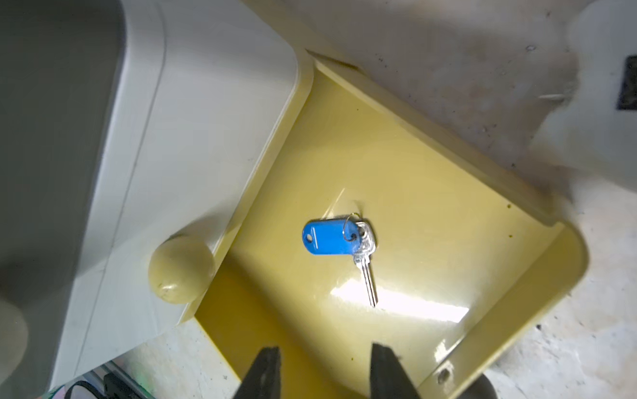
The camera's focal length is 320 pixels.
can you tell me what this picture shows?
a yellow drawer is pulled out of a pale cabinet with a round yellow knob, and inside it are some keys with a blue tag, with two dark gripper fingers at the bottom edge.

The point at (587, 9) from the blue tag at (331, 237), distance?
about 0.171 m

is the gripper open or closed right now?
it's open, with a gap between the two dark fingers.

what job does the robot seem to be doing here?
it looks like it's either picking keys up from an open drawer or has just put them in there.

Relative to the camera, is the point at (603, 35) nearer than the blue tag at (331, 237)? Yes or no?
yes

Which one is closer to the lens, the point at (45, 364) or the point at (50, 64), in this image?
the point at (50, 64)

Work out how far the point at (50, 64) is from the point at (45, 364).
about 0.139 m

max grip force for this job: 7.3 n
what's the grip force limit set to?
the max grip force is set to 7.3 n.

